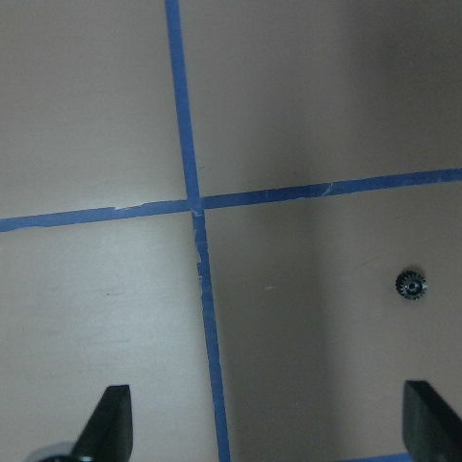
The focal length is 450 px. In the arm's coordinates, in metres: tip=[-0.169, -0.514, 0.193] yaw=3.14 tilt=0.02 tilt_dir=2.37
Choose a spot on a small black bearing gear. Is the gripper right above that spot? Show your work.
Small black bearing gear: at (412, 286)
Spot straight below the gripper: (242, 272)
Offset right in the image ≈ 0.137 m
Offset up in the image ≈ -0.015 m
Image right, in the arm's axes = (cos(yaw), sin(yaw)) = (cos(3.14), sin(3.14)) = (-1.000, 0.002)
Image up, in the arm's axes = (-sin(yaw), cos(yaw)) = (-0.002, -1.000)
Move = offset right * image right + offset up * image up = 0.137 * (-1.000, 0.002) + (-0.015) * (-0.002, -1.000) = (-0.137, 0.015) m
Goal = tip + move = (-0.169, -0.514) + (-0.137, 0.015) = (-0.306, -0.499) m
Length of the move = sqrt((-0.137)^2 + 0.015^2) = 0.138 m
Lined up (within 0.02 m)? 0.138 >= 0.02, so no
